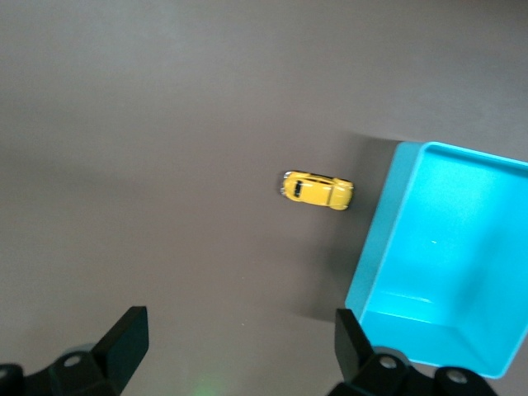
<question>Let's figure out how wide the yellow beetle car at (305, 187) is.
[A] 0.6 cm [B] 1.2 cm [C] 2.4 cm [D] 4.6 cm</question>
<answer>[D]</answer>
